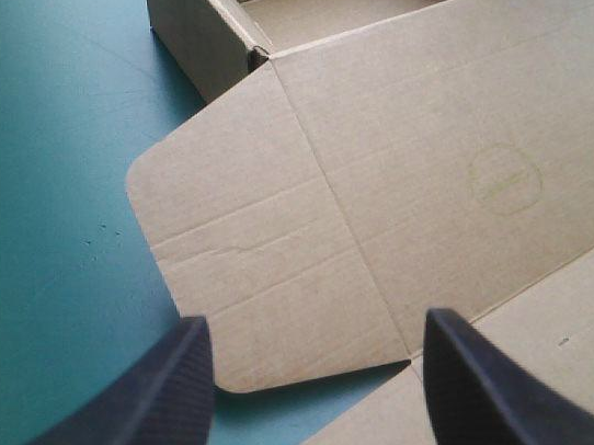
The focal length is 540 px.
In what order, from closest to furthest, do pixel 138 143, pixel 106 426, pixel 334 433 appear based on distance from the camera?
pixel 106 426 < pixel 334 433 < pixel 138 143

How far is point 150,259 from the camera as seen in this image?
317 millimetres

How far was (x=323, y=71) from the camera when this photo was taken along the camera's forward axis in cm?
29.2

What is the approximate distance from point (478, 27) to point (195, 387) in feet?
0.97

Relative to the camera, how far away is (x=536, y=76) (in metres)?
0.33

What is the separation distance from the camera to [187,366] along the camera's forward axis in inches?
3.97

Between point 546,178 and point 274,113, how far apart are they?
6.56 inches

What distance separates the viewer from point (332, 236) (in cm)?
27.6

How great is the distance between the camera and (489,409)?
0.08 metres

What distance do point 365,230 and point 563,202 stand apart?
12.9cm

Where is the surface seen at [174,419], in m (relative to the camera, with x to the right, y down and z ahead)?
(-0.021, 0.033, 0.094)

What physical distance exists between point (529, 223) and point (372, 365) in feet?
0.41

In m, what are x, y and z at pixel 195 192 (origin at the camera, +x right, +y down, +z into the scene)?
(-0.050, -0.015, 0.267)

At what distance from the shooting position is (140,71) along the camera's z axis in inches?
16.17

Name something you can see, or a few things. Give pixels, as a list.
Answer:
- faint ring (503,180)

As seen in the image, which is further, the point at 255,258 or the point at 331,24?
the point at 331,24

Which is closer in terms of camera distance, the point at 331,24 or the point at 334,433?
the point at 334,433

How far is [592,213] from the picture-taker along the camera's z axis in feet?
1.06
